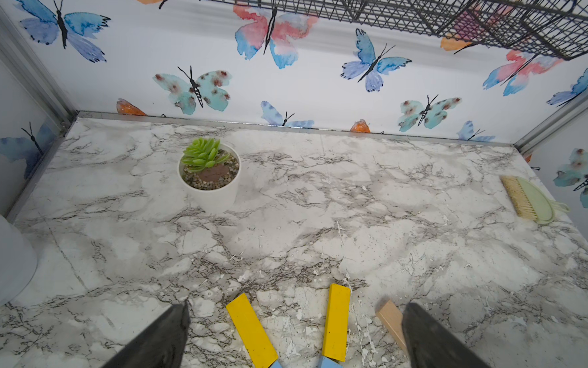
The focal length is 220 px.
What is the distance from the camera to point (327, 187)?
45.7 centimetres

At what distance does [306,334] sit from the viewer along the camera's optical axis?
317mm

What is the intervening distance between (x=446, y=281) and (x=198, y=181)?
447 millimetres

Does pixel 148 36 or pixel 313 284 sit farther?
pixel 148 36

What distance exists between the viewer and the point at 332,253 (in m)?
0.386

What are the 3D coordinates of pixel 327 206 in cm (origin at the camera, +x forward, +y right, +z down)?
(43.4, 6.4, 4.2)

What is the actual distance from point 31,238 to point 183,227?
8.09 inches

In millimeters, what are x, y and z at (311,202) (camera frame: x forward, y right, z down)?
(433, 34, 34)

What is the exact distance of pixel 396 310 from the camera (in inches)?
13.44

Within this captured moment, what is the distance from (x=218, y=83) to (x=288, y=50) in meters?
0.157

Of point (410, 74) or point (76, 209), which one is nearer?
point (76, 209)

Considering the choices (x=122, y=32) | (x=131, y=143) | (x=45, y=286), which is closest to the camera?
(x=45, y=286)

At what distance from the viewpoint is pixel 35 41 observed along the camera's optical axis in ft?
1.224

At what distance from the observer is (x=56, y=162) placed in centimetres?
38.2

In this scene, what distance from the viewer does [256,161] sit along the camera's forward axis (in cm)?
46.0

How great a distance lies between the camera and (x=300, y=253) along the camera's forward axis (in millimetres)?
375

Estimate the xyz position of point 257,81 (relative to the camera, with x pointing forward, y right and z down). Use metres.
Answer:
(0.468, -0.077, -0.201)

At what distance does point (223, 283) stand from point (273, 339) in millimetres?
102

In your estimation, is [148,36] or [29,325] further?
[148,36]

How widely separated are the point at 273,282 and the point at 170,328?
282mm

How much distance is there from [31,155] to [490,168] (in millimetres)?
1014

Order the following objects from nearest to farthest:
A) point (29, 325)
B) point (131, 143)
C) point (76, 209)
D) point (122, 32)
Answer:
point (29, 325)
point (76, 209)
point (122, 32)
point (131, 143)

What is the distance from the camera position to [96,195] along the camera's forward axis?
0.364 m
